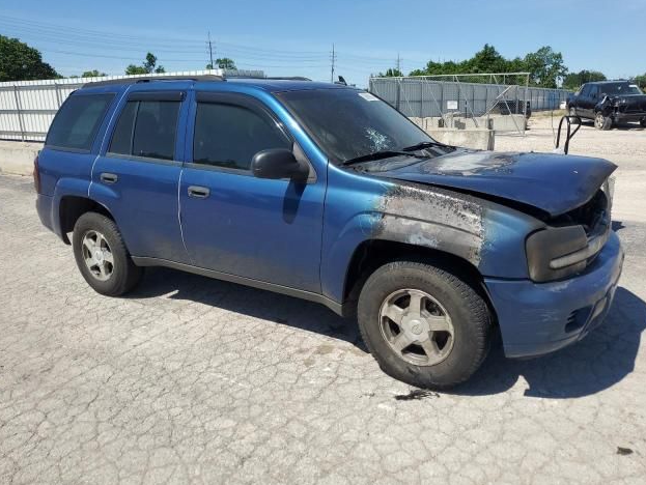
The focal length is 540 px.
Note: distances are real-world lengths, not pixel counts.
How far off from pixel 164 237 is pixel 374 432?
232 cm

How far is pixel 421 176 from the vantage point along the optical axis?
321 centimetres

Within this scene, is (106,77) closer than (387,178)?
No

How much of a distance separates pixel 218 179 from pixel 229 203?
0.21m

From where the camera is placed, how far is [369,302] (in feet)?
10.9

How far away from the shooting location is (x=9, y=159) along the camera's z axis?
44.3 feet

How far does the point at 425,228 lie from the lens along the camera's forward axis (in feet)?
9.81

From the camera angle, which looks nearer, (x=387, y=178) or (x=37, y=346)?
(x=387, y=178)

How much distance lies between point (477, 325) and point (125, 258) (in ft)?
10.2

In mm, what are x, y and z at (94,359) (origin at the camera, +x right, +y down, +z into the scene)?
(-1624, 830, 3861)

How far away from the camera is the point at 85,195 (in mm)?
4724

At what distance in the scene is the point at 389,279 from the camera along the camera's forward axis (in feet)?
10.5

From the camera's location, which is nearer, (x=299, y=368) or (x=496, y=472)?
(x=496, y=472)

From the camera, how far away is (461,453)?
108 inches

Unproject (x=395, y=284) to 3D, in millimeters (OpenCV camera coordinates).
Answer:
(426, 246, 3190)

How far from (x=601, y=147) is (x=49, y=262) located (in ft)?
48.4

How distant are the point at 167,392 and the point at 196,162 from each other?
1664mm

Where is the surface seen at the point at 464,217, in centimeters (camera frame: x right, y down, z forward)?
(75, -14, 289)

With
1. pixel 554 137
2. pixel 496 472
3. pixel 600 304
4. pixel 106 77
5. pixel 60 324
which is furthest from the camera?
pixel 554 137

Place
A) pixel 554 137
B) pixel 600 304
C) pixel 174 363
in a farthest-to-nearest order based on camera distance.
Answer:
1. pixel 554 137
2. pixel 174 363
3. pixel 600 304

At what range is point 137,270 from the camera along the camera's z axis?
4.87 meters

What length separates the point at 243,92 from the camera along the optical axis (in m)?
3.88

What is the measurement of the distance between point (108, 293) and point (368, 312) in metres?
2.80
